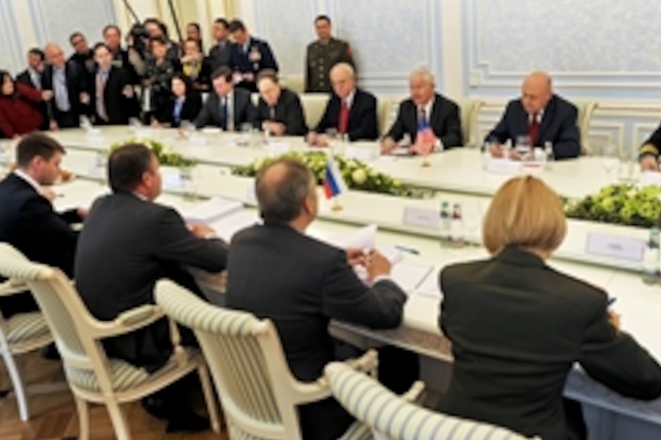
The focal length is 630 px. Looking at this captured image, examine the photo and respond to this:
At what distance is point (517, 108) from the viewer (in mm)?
3639

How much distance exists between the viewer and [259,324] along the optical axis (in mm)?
1454

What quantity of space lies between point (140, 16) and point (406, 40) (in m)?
4.08

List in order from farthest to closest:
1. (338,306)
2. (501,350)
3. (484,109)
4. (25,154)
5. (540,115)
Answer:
(484,109), (540,115), (25,154), (338,306), (501,350)

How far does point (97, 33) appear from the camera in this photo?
842 centimetres

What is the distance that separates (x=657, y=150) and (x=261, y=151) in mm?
2234

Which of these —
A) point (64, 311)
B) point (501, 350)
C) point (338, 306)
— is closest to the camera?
point (501, 350)

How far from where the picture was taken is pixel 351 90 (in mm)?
4427

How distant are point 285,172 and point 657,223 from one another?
1.19 meters

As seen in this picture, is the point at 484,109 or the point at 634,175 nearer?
the point at 634,175

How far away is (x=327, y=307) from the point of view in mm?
1613

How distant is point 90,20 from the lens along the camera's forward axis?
27.3ft

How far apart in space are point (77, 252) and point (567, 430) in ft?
5.45

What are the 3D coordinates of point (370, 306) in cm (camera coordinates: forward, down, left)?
(162, 22, -10)

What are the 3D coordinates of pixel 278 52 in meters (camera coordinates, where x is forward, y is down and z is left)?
(6.79, -1.80, 0.56)

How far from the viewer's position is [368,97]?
4.43 metres

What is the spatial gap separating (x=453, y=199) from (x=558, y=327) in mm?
1485

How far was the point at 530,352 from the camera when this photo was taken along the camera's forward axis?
1216 mm

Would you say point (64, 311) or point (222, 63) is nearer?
point (64, 311)

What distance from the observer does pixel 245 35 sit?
617 cm

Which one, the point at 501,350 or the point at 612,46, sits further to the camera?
the point at 612,46

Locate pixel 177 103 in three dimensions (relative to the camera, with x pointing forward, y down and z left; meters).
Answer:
(5.51, -1.02, 1.33)

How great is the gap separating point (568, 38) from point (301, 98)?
209 cm
